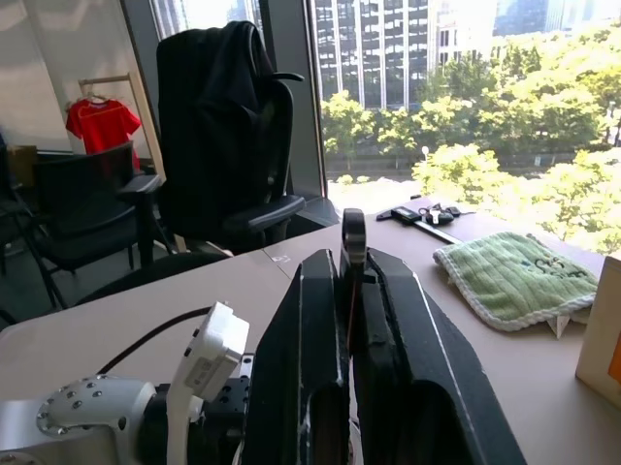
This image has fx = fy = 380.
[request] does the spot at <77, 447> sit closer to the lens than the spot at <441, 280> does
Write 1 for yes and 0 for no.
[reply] 1
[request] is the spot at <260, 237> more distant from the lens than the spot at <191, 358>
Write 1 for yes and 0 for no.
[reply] 1
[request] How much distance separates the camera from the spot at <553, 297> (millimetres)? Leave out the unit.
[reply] 423
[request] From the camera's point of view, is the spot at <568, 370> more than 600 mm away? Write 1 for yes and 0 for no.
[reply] 0
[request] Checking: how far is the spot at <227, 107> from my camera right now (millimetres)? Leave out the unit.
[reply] 904
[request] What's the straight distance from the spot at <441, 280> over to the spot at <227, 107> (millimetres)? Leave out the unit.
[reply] 643
